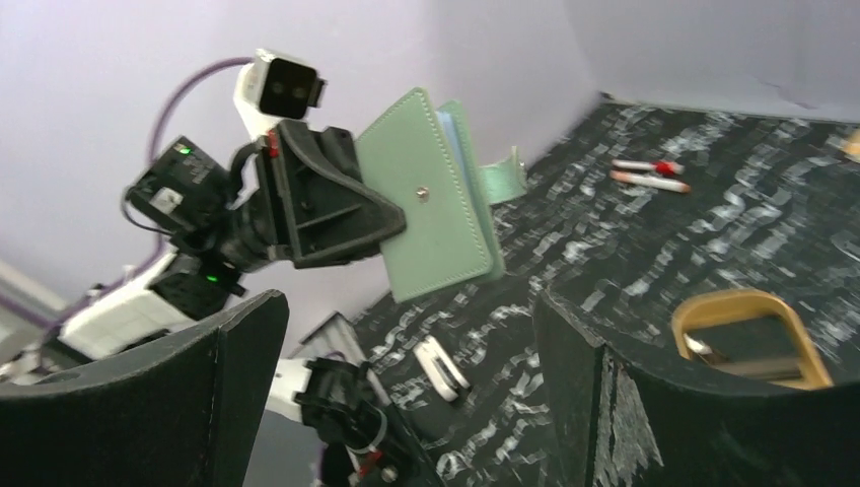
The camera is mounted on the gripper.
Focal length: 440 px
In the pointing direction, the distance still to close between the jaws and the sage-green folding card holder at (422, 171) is 11 centimeters.
